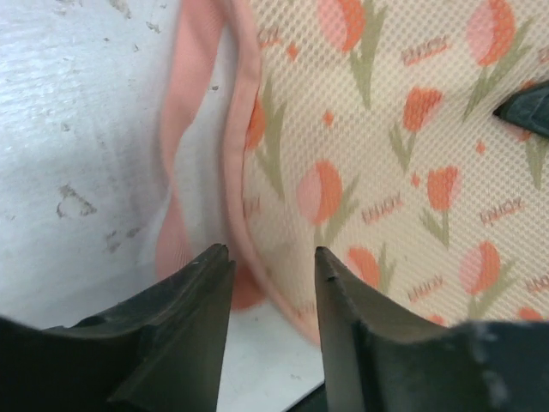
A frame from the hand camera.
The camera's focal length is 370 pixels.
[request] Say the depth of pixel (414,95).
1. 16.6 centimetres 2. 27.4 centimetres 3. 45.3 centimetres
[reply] 1.
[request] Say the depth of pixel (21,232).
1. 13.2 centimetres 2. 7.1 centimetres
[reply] 1.
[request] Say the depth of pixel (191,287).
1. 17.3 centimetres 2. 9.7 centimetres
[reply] 2.
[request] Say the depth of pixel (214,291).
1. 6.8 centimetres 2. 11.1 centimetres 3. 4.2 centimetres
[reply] 2.
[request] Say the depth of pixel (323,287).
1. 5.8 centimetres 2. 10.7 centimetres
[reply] 2.
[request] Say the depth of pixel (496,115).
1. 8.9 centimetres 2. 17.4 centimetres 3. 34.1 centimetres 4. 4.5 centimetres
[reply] 2.
